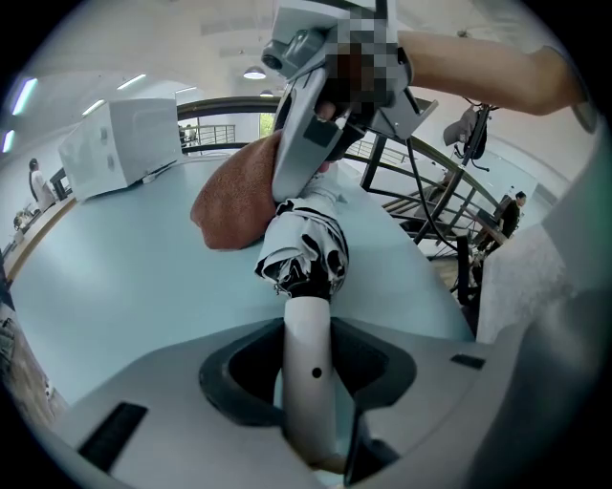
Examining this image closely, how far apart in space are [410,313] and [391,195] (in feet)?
3.48

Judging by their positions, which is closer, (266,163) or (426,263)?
(266,163)

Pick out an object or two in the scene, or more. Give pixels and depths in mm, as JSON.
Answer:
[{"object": "folded umbrella", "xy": [303, 246], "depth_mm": 99}]

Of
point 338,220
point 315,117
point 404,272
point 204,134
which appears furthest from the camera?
point 204,134

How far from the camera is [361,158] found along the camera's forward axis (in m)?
0.73

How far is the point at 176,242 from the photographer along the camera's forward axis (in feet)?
0.49

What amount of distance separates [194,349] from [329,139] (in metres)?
0.19

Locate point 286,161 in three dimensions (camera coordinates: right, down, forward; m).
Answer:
(-0.013, -0.060, 0.092)

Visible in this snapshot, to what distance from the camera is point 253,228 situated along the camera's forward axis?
134mm

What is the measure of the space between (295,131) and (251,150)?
0.05 m

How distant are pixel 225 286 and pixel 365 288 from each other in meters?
0.14

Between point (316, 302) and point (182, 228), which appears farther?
point (182, 228)

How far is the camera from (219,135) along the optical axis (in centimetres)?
399.9

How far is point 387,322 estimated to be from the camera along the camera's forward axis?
0.12 meters

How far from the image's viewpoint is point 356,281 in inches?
5.92

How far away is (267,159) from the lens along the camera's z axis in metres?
0.10

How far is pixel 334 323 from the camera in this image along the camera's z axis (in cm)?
8.9

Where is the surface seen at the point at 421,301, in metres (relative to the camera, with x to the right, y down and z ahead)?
(0.137, 0.064, 0.138)
